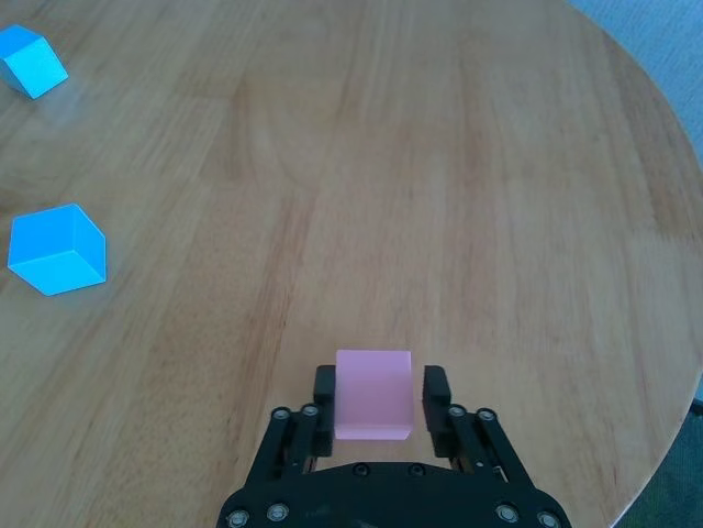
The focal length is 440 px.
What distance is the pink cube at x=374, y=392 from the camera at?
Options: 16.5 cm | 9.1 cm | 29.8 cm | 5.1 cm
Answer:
16.5 cm
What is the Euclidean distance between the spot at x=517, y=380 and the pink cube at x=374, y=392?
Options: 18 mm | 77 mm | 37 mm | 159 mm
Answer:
77 mm
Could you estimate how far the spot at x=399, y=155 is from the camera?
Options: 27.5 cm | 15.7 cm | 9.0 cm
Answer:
27.5 cm
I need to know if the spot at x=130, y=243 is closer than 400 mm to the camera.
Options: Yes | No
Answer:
Yes
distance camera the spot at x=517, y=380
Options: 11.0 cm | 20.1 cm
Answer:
20.1 cm
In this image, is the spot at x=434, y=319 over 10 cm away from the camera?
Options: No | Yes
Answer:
Yes
